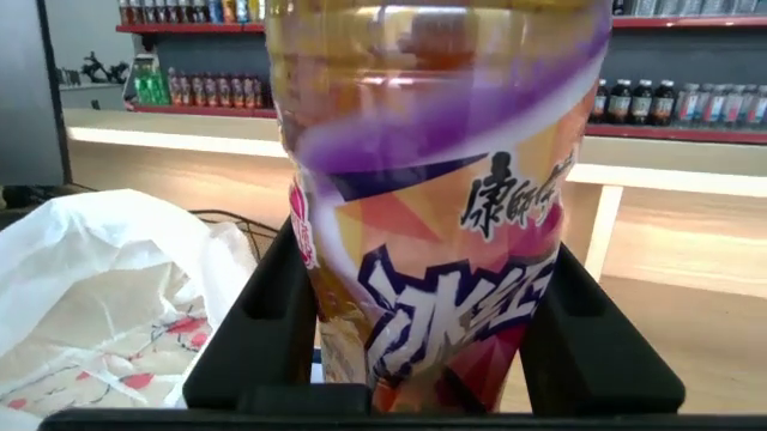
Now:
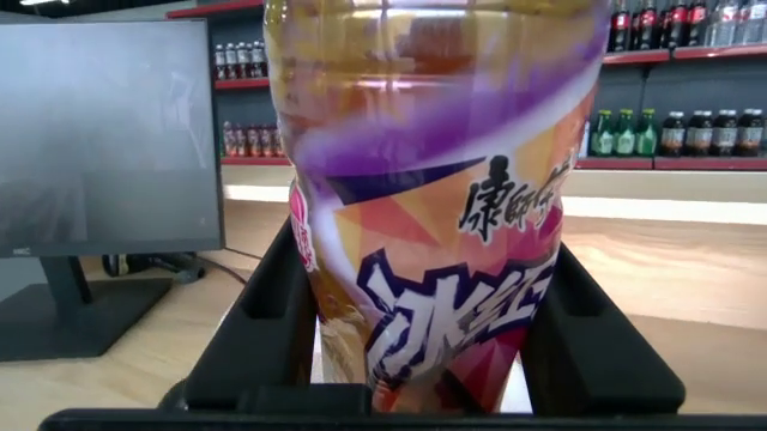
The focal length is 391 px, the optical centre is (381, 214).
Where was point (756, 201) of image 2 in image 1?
hidden
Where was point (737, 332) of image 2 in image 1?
hidden
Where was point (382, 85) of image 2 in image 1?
moved
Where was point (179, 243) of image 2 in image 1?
[24, 173]
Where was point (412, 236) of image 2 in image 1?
moved
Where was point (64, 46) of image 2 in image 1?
out of view
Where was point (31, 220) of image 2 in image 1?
out of view
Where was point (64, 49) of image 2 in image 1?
out of view
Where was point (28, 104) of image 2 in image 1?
out of view
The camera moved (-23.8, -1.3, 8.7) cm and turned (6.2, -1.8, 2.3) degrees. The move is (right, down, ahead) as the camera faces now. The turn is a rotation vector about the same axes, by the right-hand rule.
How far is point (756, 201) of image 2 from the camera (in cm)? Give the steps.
Same point in image 1: hidden, so can't triangulate
Estimated depth ≈ 33.9 cm
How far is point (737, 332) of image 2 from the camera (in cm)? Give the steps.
Same point in image 1: hidden, so can't triangulate
Estimated depth ≈ 44.0 cm
